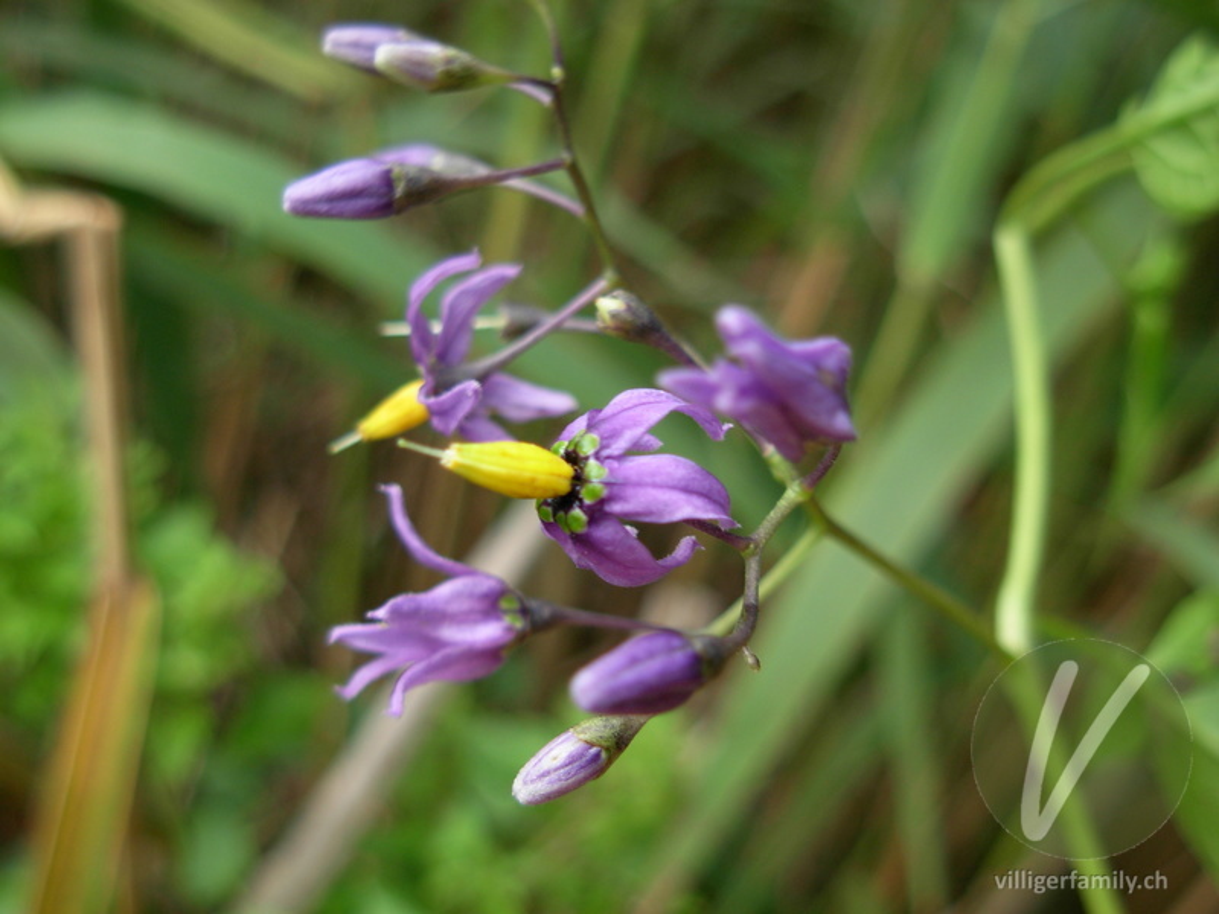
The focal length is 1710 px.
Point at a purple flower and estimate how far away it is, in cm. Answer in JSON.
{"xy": [435, 623], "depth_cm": 7.1}
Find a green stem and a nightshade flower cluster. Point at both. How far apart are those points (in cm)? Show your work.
Green stem: at (1026, 441), depth ≈ 10.1 cm
Nightshade flower cluster: at (582, 456), depth ≈ 7.3 cm
Difference in the image plane ≈ 2.6 cm
Depth difference = 10.1 − 7.3 = 2.8 cm
Total distance = √(difference in the image plane² + depth difference²) = √(2.6² + 2.8²) = 3.8 cm
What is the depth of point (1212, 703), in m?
0.09
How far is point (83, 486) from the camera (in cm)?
12.7
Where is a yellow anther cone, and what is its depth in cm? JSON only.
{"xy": [511, 468], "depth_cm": 7.3}
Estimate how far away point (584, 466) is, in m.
0.07
